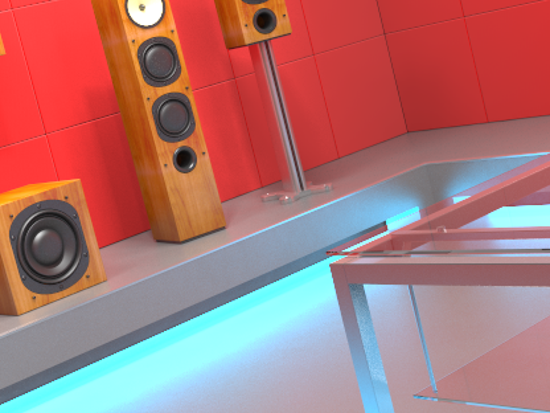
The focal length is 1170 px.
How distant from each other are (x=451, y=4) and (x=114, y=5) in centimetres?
189

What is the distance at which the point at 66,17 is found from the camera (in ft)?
15.1

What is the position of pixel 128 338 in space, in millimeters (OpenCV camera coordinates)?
(-506, 455, 4041)

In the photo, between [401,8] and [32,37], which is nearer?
[32,37]

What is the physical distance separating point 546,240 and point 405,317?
2414 mm

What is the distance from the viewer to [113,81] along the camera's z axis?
439 cm

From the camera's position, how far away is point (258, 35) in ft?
14.9

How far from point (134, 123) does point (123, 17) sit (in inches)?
16.0

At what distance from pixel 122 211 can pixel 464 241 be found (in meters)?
3.56

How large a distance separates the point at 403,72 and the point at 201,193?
71.0 inches

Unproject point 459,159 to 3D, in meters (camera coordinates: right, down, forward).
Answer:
(0.72, -0.18, 4.64)

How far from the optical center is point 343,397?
9.87 ft

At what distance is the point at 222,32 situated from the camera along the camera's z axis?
473cm

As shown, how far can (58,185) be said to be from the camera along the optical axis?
12.6 ft

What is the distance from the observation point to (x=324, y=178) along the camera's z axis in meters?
5.06

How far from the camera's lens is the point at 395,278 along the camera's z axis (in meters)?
1.33

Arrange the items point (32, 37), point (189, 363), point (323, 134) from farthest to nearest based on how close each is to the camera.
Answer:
point (323, 134) → point (32, 37) → point (189, 363)

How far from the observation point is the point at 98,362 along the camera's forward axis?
394cm

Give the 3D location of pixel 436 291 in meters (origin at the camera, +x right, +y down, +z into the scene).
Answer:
(0.51, 0.27, 3.79)

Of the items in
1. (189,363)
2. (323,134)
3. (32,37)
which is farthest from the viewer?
(323,134)

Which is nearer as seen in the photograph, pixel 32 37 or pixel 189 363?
pixel 189 363

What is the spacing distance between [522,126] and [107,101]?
5.87 ft
